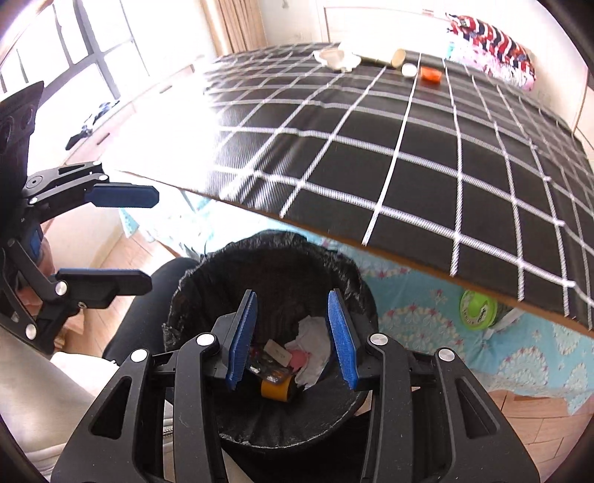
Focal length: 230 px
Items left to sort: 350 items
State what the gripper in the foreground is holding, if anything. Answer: Nothing; its jaws are open.
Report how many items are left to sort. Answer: There are 350 items left to sort.
Looking at this photo, what's the depth of the blue floral mat @ (426, 334)? Answer in inches. Leave out the unit. Answer: 10.6
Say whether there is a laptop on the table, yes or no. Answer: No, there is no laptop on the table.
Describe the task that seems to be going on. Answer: Items from the table seem to be getting cleared into a trash bin.
Work out which of the white ball @ (408, 70) and the silver packet @ (268, 369) is closer to the camera. Answer: white ball
If I drew a straight line from the spot @ (274, 386) to the spot @ (299, 358), how long would it be? Answer in inches. Leave out the unit. Answer: 2.0
